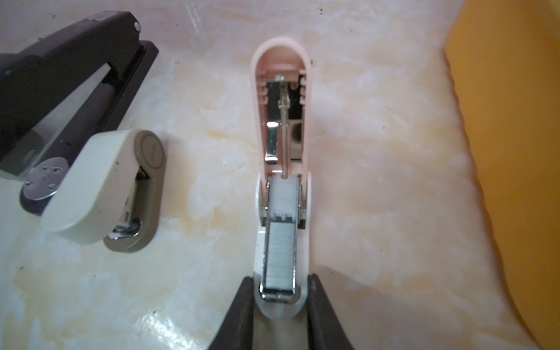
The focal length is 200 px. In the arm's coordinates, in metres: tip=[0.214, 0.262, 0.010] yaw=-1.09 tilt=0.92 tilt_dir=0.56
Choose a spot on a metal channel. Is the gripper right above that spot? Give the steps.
Metal channel: pixel (267, 252)
Spot straight below the gripper: (276, 287)
Error right in the image ~ -0.003 m
Error up in the image ~ 0.013 m
Image right, in the arm's axes = (cos(yaw), sin(yaw)) = (cos(-1.09), sin(-1.09)) = (0.462, -0.887)
Image up, in the arm's axes = (-sin(yaw), cos(yaw)) = (0.887, 0.462)
Move = error right * image right + error up * image up = -0.003 * (0.462, -0.887) + 0.013 * (0.887, 0.462) = (0.010, 0.009) m
Goal = tip + move = (0.214, 0.262) + (0.010, 0.009) = (0.224, 0.271) m
Length of the move = sqrt(0.010**2 + 0.009**2) = 0.013 m
Lined up (within 0.02 m)? 0.013 < 0.02, so yes
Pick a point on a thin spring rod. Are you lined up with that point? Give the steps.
Thin spring rod: pixel (284, 121)
Spot straight below the gripper: (276, 287)
Error right in the image ~ 0.009 m
Error up in the image ~ 0.058 m
Image right, in the arm's axes = (cos(yaw), sin(yaw)) = (cos(-1.09), sin(-1.09)) = (0.462, -0.887)
Image up, in the arm's axes = (-sin(yaw), cos(yaw)) = (0.887, 0.462)
Move = error right * image right + error up * image up = 0.009 * (0.462, -0.887) + 0.058 * (0.887, 0.462) = (0.056, 0.019) m
Goal = tip + move = (0.214, 0.262) + (0.056, 0.019) = (0.270, 0.281) m
Length of the move = sqrt(0.056**2 + 0.019**2) = 0.059 m
Lined up (within 0.02 m)? 0.059 >= 0.02, so no
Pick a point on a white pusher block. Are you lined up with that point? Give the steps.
White pusher block: pixel (283, 197)
Spot straight below the gripper: (276, 287)
Error right in the image ~ 0.005 m
Error up in the image ~ 0.036 m
Image right, in the arm's axes = (cos(yaw), sin(yaw)) = (cos(-1.09), sin(-1.09)) = (0.462, -0.887)
Image up, in the arm's axes = (-sin(yaw), cos(yaw)) = (0.887, 0.462)
Move = error right * image right + error up * image up = 0.005 * (0.462, -0.887) + 0.036 * (0.887, 0.462) = (0.034, 0.012) m
Goal = tip + move = (0.214, 0.262) + (0.034, 0.012) = (0.248, 0.274) m
Length of the move = sqrt(0.034**2 + 0.012**2) = 0.036 m
Lined up (within 0.02 m)? 0.036 >= 0.02, so no
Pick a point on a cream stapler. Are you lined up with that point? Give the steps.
Cream stapler: pixel (100, 187)
Spot straight below the gripper: (276, 287)
Error right in the image ~ -0.076 m
Error up in the image ~ 0.038 m
Image right, in the arm's axes = (cos(yaw), sin(yaw)) = (cos(-1.09), sin(-1.09)) = (0.462, -0.887)
Image up, in the arm's axes = (-sin(yaw), cos(yaw)) = (0.887, 0.462)
Move = error right * image right + error up * image up = -0.076 * (0.462, -0.887) + 0.038 * (0.887, 0.462) = (-0.001, 0.085) m
Goal = tip + move = (0.214, 0.262) + (-0.001, 0.085) = (0.213, 0.347) m
Length of the move = sqrt((-0.001)**2 + 0.085**2) = 0.085 m
Lined up (within 0.02 m)? 0.085 >= 0.02, so no
